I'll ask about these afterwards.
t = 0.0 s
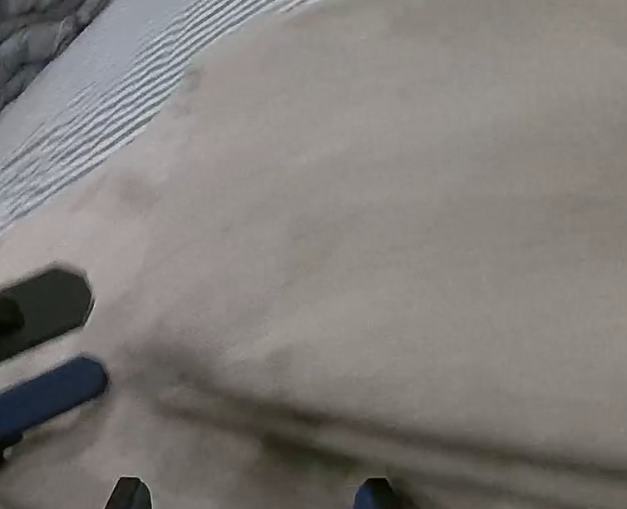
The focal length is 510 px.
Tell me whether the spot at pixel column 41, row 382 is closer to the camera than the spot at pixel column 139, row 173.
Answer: Yes
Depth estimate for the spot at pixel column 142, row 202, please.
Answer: 23.9cm
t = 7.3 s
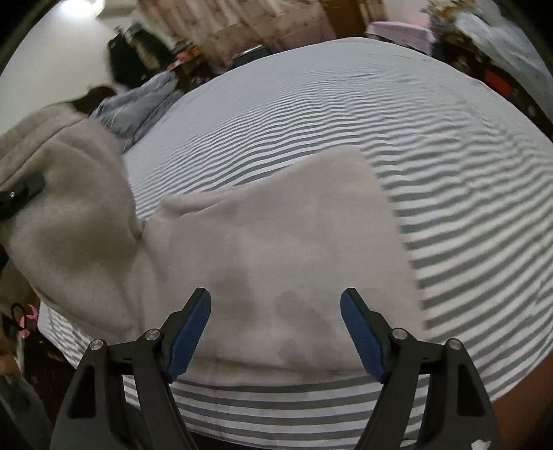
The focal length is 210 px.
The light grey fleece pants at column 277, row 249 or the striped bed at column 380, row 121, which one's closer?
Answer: The light grey fleece pants
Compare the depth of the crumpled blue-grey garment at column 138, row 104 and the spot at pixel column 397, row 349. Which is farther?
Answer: The crumpled blue-grey garment at column 138, row 104
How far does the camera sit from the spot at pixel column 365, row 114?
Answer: 29.1cm
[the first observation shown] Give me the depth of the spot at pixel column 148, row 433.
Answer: 15.6cm
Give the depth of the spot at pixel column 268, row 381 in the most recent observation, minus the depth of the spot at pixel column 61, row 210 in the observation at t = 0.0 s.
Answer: -15.9cm
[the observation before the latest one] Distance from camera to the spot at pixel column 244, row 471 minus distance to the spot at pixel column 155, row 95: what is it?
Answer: -20.4cm
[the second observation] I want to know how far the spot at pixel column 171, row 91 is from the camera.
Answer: 109.5cm
